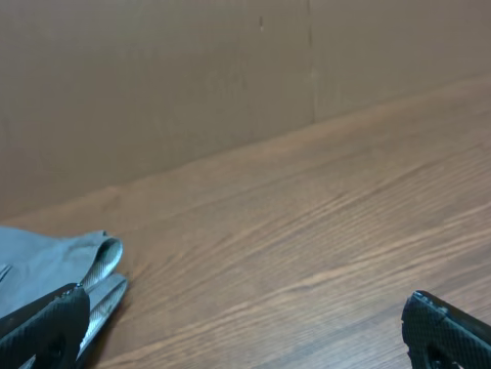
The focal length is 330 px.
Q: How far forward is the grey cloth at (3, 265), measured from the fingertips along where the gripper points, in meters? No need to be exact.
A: 0.21 m
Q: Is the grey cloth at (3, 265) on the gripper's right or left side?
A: left
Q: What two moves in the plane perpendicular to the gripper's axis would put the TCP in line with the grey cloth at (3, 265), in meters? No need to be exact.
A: left 0.27 m / down 0.16 m
